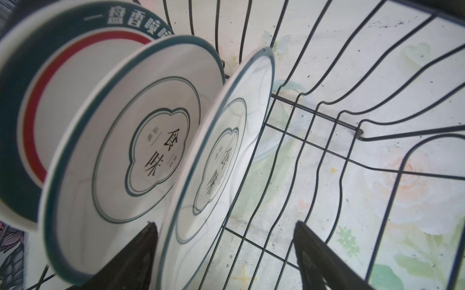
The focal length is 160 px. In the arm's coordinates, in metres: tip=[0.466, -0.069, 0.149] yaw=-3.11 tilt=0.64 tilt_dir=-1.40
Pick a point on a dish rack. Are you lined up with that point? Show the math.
Dish rack: at (314, 113)
Where the gripper would land if it went straight down: (234, 197)
Offset right in the picture ≈ 0.112 m
Offset up in the picture ≈ 0.105 m
Picture right, in the arm's axes = (cos(yaw), sin(yaw)) = (cos(-3.11), sin(-3.11)) = (-1.000, -0.032)
Picture up, in the arm's axes = (-sin(yaw), cos(yaw)) = (0.032, -1.000)
Move = offset right · picture right + offset up · picture up = 0.112 · (-1.000, -0.032) + 0.105 · (0.032, -1.000) = (-0.109, -0.109) m
Target = tip + move = (0.466, -0.069) + (-0.109, -0.109) = (0.357, -0.178) m
Length of the move = √((-0.109)² + (-0.109)²) = 0.154 m
Lined up (within 0.02 m)? 0.154 ≥ 0.02, so no
